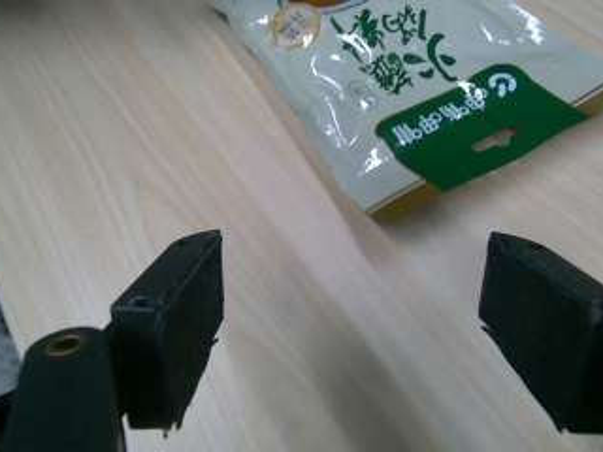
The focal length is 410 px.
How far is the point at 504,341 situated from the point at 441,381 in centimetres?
5.4

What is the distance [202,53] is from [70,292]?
0.445ft

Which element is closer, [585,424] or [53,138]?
[585,424]

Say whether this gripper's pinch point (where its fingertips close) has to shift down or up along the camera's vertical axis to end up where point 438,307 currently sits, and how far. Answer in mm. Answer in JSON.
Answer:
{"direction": "down", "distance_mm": 23}

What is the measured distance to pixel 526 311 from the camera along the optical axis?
0.263 feet

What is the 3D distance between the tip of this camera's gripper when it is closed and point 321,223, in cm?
5.5

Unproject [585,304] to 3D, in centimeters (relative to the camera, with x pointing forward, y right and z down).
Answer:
(6.5, 4.6, 1.3)

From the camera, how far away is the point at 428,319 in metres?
0.145

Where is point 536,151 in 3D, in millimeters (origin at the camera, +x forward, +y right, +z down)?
(171, 100, -32)

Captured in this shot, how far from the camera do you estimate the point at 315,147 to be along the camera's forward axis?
182mm

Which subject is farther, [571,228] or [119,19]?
[119,19]

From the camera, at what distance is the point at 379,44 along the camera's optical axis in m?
0.195

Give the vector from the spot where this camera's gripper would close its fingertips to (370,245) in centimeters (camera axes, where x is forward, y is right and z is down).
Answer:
(4.8, 1.5, 0.1)

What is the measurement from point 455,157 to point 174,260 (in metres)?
0.121

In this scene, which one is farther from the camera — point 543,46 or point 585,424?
point 543,46

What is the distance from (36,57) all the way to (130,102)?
0.238 ft

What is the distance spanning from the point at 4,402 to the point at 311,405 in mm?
184

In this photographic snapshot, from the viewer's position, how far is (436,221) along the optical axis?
16.1cm

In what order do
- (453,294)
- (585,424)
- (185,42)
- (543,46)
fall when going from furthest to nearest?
(185,42), (543,46), (453,294), (585,424)

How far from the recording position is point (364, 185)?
16.1 centimetres

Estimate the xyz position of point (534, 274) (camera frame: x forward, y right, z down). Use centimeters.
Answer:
(7.8, 4.5, 0.9)

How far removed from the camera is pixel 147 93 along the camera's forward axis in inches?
8.21

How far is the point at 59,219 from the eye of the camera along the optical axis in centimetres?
18.0

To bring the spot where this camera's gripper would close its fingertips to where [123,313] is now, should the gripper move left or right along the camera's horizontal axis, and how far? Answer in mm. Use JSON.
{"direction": "left", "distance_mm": 40}

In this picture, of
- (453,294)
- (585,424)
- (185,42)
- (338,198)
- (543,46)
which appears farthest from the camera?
(185,42)

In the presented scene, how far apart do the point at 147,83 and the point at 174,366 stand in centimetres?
18.0

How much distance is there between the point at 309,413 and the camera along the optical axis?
0.444ft
